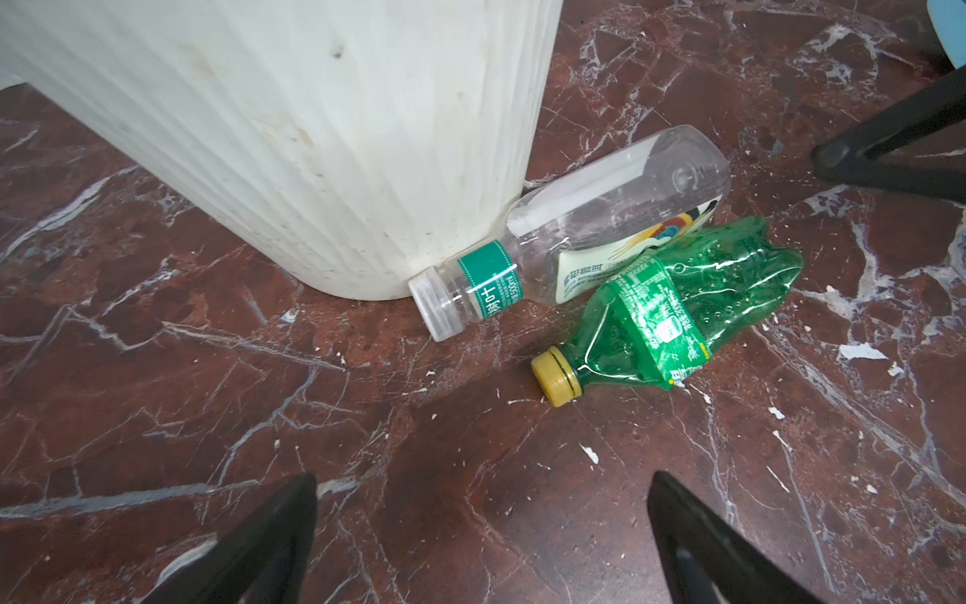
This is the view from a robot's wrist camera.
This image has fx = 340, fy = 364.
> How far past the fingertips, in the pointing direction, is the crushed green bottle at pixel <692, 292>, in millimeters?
115
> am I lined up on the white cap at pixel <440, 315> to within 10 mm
No
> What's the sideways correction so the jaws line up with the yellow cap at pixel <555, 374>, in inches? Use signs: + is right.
1.7
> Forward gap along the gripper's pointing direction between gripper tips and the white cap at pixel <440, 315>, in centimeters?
10.4
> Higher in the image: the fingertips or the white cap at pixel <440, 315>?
The white cap at pixel <440, 315>
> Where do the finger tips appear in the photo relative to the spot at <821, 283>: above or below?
Below
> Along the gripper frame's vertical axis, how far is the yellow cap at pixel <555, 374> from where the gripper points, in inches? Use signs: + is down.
1.3
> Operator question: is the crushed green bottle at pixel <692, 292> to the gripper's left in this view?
No
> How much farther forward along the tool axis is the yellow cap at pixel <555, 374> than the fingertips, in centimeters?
9.1
